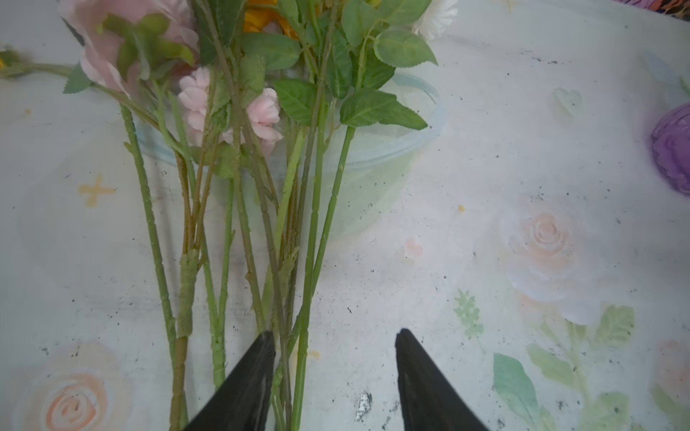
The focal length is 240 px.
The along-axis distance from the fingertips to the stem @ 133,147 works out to 11.7 cm.
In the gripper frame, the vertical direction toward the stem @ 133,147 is up.
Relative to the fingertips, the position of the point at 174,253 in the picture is higher.
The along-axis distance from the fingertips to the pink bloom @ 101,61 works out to 11.0 cm.
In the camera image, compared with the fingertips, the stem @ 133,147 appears higher.
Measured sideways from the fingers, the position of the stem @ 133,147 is 14.6 cm to the left.
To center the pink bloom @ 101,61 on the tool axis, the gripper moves 14.1 cm to the left and 9.6 cm up.
